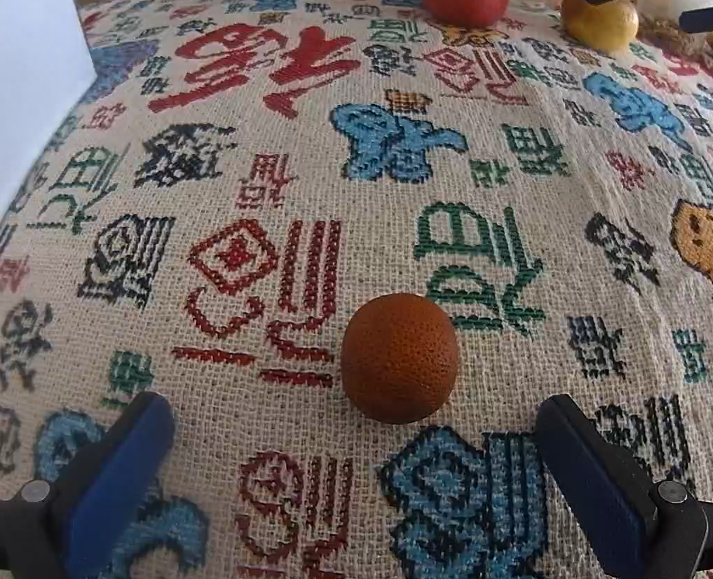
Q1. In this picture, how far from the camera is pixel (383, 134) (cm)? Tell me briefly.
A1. Relative to the camera, pixel (383, 134) sits at a depth of 18 cm.

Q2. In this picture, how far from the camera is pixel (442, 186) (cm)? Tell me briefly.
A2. Relative to the camera, pixel (442, 186) sits at a depth of 16 cm.

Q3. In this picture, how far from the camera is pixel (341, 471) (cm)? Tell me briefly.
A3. Relative to the camera, pixel (341, 471) sits at a depth of 10 cm.

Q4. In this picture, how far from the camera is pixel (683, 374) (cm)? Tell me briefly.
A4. Relative to the camera, pixel (683, 374) sits at a depth of 12 cm.

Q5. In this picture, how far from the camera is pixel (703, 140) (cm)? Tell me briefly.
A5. Relative to the camera, pixel (703, 140) sits at a depth of 20 cm.

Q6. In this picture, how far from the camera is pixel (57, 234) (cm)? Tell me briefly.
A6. Relative to the camera, pixel (57, 234) sits at a depth of 15 cm.

